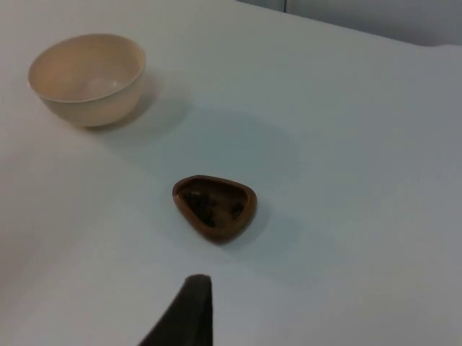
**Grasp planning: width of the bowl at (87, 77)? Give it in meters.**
Around 0.137 meters.

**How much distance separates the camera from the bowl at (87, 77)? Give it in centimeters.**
Around 61.7 centimeters.

